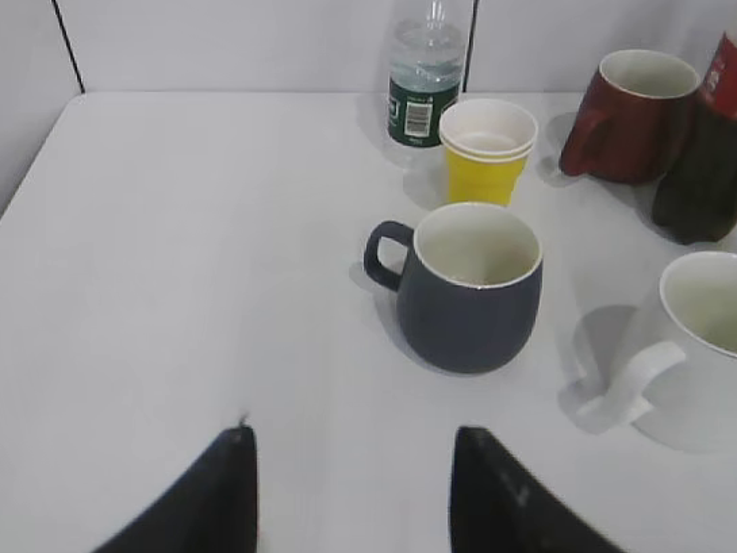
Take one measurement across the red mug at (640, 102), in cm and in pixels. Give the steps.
True size: about 10.9 cm
Endpoints: (609, 179), (660, 53)
Size in the image = sqrt((660 - 609)^2 + (179 - 53)^2) = 136 px
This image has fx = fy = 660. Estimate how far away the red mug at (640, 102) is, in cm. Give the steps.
Depth = focal length * true size / size in the image = 660 * 10.9 / 136 = 52.9 cm
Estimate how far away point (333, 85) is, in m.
0.674
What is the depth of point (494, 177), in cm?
47.8
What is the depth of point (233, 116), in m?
0.646
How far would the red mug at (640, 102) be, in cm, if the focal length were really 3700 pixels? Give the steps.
Depth = focal length * true size / size in the image = 3700 * 10.9 / 136 = 296.5 cm
